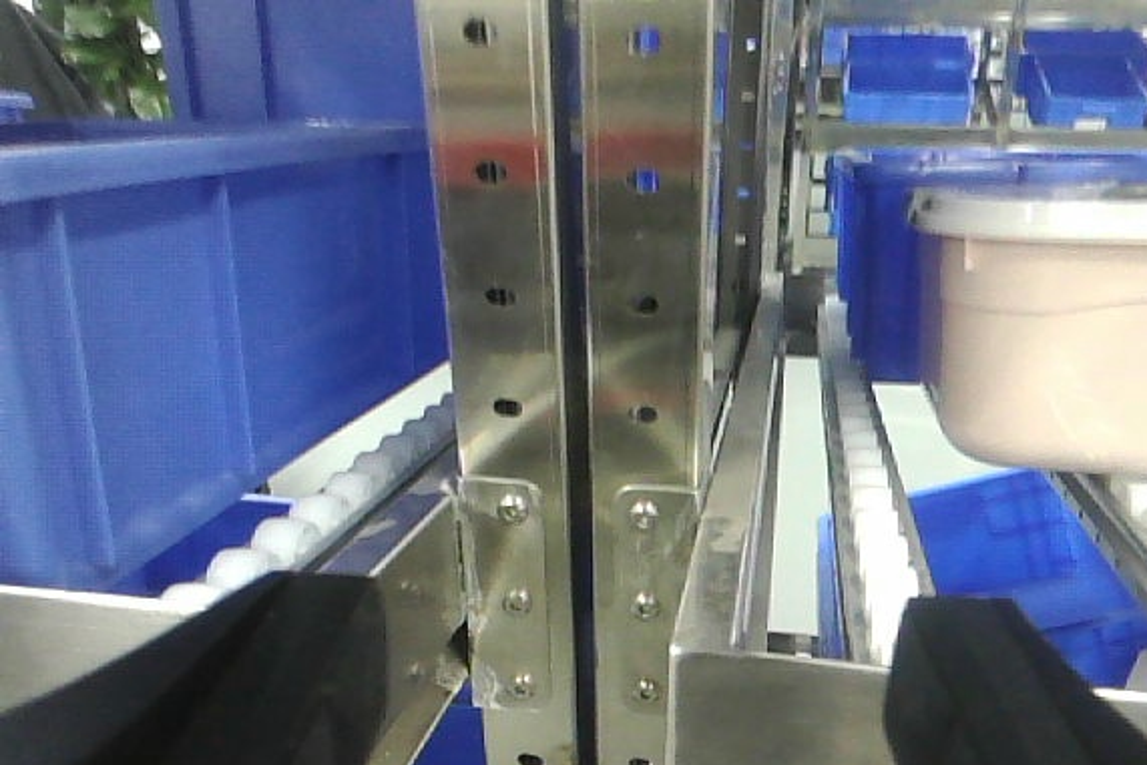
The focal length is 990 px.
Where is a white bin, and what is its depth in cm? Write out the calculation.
Pixel: (1105, 322)
Endpoints: (1098, 191), (1098, 470)
Apparent size = 470 − 191 = 279 px
Actual size ≈ 15.9 cm
Depth = focal length × actual size ÷ apparent size = 990 × 15.9 ÷ 279 = 56.4 cm
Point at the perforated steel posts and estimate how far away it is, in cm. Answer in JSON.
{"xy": [613, 382], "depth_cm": 40.1}
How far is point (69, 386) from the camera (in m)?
0.372
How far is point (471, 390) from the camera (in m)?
0.411
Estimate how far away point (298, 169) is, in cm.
49.4
